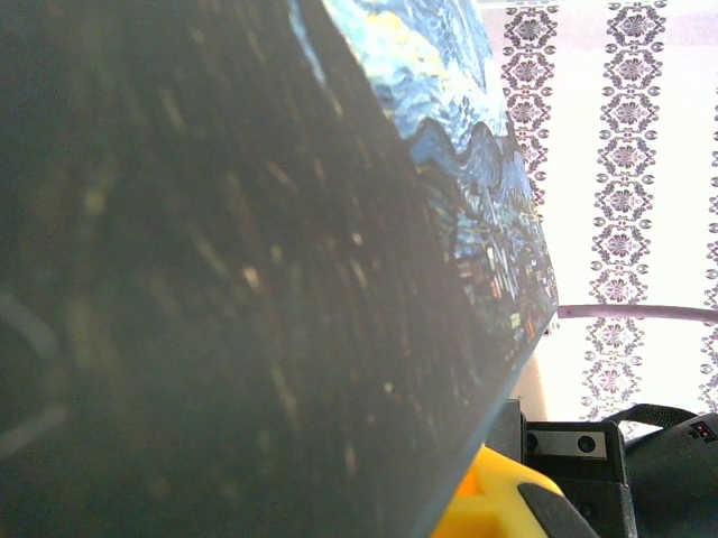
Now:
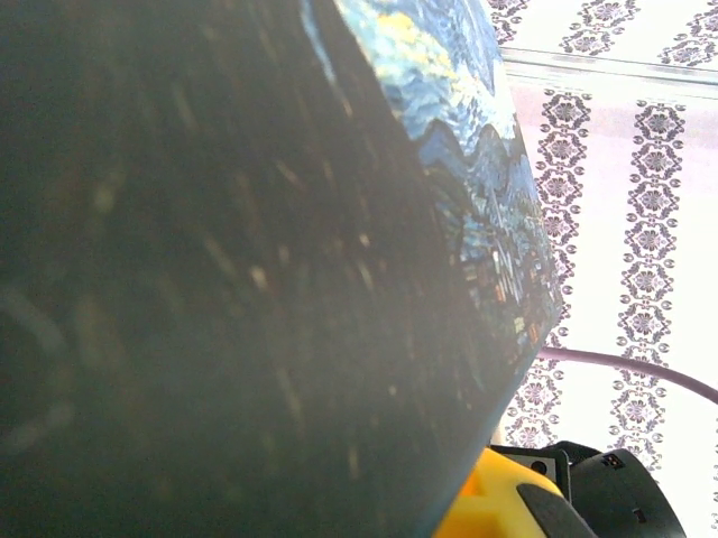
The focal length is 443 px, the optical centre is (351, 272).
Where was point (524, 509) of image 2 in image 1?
on the gripper
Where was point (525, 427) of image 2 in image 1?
[605, 370]
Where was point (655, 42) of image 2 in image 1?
out of view
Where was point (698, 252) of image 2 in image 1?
out of view
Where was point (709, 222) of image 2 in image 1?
out of view
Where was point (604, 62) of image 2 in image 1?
out of view
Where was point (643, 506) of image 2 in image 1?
out of view
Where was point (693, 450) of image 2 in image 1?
out of view
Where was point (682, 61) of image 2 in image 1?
out of view
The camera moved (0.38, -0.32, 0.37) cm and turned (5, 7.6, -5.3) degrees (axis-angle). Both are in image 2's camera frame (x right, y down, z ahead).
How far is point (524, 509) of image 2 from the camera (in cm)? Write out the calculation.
Same point in image 1: it moves with the camera, so can't triangulate
Estimated depth ≈ 5.7 cm
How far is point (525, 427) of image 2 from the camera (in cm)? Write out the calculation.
Same point in image 1: (605, 370)
Lens distortion: small
With the camera's turn undone = (605, 370) rotated by (-5, -7.6, 5.3) degrees = (526, 424)
Disparity in y = 424 - 427 = -3 px, too small to triangulate
Estimated depth ≈ 59.5 cm
